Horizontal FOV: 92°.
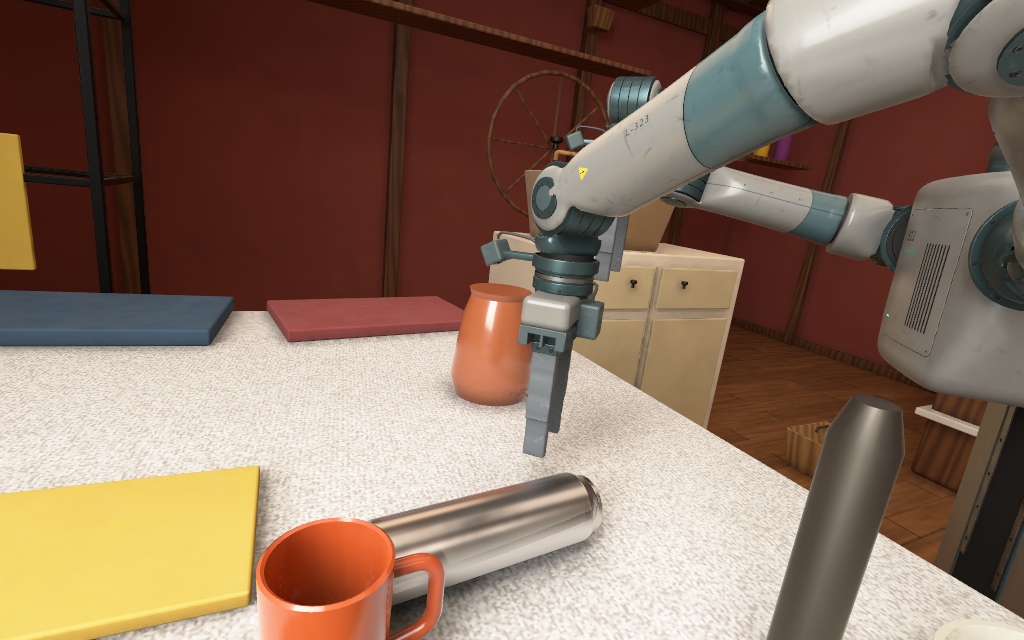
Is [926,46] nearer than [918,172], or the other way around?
[926,46]

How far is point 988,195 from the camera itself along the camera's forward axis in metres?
0.623

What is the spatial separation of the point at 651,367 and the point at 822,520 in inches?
73.60

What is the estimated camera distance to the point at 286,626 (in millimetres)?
259

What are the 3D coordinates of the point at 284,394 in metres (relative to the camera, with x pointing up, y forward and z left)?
(-0.108, 0.723, 0.329)

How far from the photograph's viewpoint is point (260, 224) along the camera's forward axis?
340.0 centimetres

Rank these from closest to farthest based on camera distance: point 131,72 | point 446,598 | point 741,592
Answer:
point 446,598 < point 741,592 < point 131,72

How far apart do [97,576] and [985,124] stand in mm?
4965

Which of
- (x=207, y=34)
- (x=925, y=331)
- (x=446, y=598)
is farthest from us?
(x=207, y=34)

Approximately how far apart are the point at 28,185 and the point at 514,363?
139.87 inches

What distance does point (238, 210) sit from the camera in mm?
3321

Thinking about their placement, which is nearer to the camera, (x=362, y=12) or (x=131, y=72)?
(x=131, y=72)

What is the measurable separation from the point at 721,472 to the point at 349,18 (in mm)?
3694

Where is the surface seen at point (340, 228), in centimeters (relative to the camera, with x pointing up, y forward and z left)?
(66.4, 362.9, 124.5)

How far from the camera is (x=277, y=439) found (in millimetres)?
602

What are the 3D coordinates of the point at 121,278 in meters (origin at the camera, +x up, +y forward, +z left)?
(0.261, 3.145, 2.457)

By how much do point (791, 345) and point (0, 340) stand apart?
5203 mm

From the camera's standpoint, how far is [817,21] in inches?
10.81

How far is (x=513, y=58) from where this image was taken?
12.602 ft

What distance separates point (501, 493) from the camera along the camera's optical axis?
437mm

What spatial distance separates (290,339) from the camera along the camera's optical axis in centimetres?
93.4

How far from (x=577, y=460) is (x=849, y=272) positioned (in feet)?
15.149

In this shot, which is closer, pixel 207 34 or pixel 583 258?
pixel 583 258
